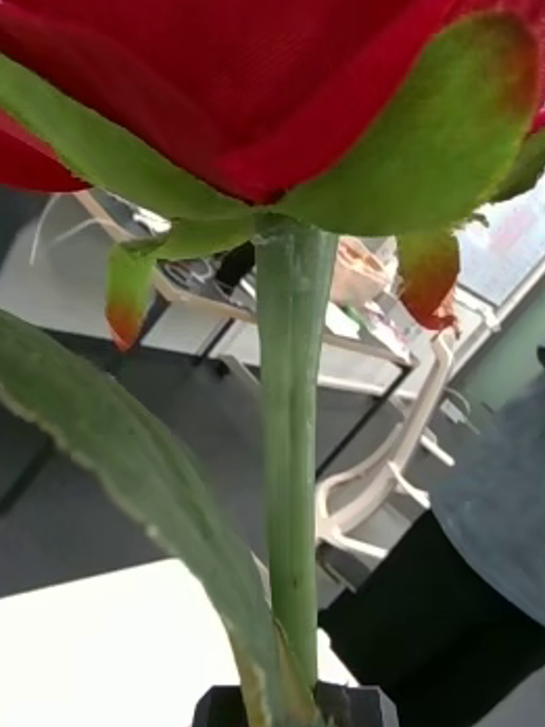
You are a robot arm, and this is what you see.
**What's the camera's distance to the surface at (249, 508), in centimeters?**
288.5 centimeters

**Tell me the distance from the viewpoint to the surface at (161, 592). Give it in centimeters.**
86.7 centimeters

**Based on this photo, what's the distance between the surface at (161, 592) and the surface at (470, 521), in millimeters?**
629 millimeters

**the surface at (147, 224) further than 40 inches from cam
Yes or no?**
yes

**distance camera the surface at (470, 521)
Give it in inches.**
52.1 inches

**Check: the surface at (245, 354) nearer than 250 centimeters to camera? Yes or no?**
no

